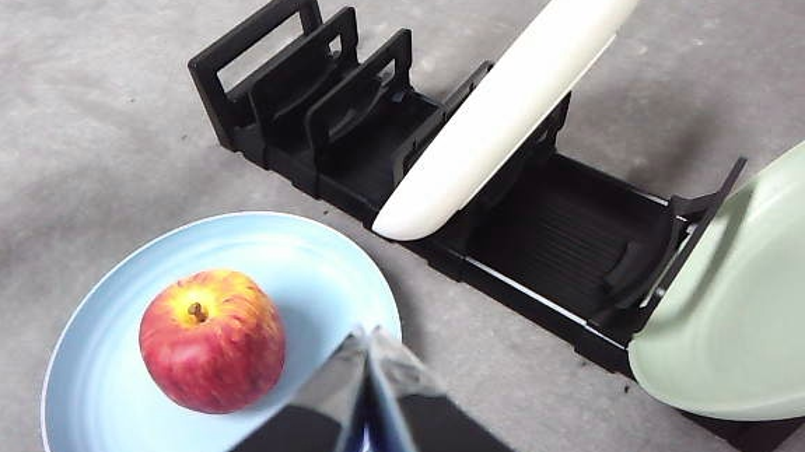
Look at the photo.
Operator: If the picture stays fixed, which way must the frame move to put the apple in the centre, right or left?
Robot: left
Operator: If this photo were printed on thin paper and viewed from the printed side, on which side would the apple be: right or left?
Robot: left
